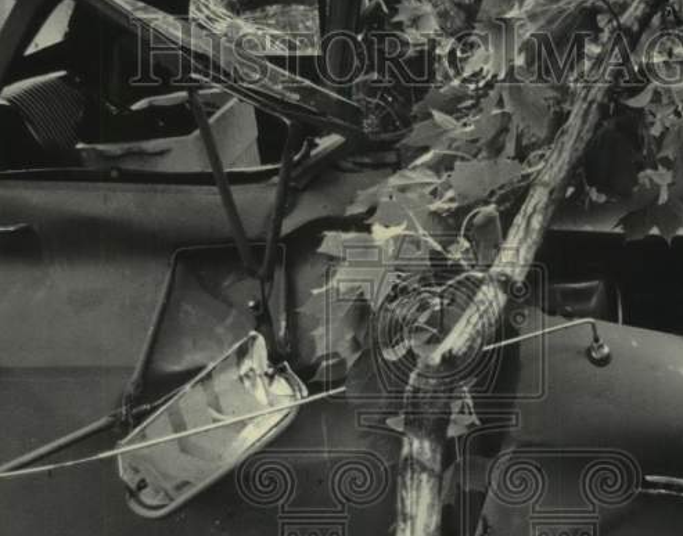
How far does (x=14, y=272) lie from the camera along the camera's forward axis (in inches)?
111

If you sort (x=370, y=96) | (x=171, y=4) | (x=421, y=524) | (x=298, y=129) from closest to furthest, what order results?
(x=421, y=524) → (x=298, y=129) → (x=370, y=96) → (x=171, y=4)

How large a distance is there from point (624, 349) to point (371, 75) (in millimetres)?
975

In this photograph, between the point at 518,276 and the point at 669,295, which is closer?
the point at 518,276

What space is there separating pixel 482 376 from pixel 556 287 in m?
0.47

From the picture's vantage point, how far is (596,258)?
9.62 ft

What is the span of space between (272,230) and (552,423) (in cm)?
79

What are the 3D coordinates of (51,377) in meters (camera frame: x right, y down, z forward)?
(-0.73, 0.28, 2.77)

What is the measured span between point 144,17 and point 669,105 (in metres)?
1.26

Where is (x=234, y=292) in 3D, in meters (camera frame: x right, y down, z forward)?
(-0.27, 0.07, 2.74)

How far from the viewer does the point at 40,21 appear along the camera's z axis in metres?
2.72

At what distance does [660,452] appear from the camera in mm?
2430

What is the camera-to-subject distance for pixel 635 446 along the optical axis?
2.44 metres

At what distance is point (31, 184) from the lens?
2.81 meters

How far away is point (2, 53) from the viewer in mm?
2763

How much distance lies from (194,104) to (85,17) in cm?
132

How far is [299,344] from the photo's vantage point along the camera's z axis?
2.63 metres

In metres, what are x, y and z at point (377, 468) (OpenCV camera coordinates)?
(0.09, 0.50, 2.63)

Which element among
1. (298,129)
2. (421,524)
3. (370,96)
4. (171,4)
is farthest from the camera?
(171,4)

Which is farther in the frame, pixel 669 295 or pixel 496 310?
pixel 669 295

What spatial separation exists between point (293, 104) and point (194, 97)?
0.74ft

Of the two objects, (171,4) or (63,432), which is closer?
(63,432)

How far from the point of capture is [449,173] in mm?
2539
